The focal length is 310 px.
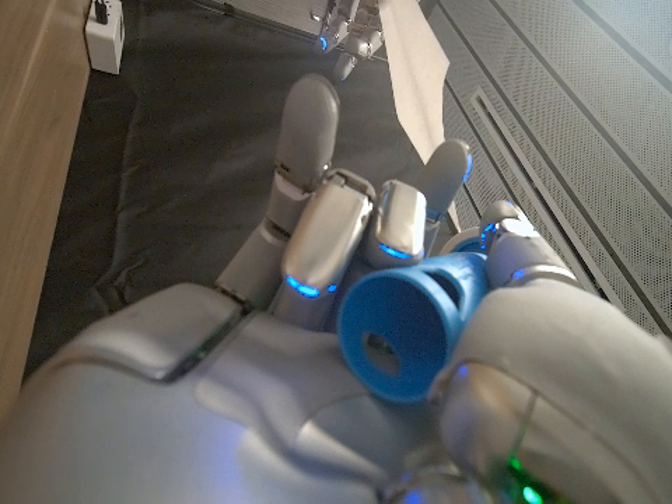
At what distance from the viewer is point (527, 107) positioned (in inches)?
44.73

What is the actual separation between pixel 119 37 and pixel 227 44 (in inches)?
9.95

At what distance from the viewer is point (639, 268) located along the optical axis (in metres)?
0.90

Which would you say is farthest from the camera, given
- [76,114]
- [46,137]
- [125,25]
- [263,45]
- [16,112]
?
[263,45]

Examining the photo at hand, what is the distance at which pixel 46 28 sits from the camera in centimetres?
44.4

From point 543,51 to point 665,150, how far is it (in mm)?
501

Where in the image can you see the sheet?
(417, 70)

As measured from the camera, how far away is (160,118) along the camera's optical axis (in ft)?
2.06

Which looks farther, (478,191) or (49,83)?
(478,191)

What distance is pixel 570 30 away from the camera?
40.96 inches

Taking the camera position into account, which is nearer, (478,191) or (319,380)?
(319,380)

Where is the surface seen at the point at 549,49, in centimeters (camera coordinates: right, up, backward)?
(75.7, 66.0, -108.4)

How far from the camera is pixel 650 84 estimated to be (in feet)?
2.96

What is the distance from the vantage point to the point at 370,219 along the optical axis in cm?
9.0

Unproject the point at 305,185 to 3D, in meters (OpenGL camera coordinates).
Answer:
(-0.009, 0.019, -0.095)

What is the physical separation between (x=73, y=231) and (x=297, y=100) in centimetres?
52.6

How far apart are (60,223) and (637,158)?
140.6 cm

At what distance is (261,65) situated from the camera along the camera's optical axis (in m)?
0.84
